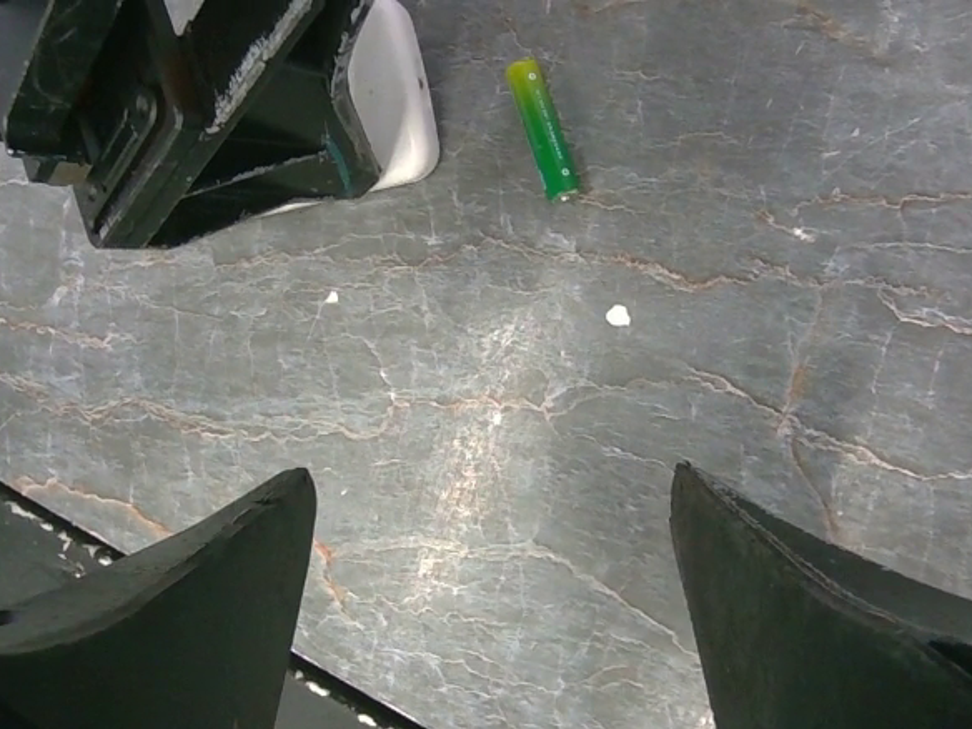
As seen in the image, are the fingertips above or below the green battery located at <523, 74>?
below
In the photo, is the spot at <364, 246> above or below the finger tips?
above
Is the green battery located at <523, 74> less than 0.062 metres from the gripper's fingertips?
no
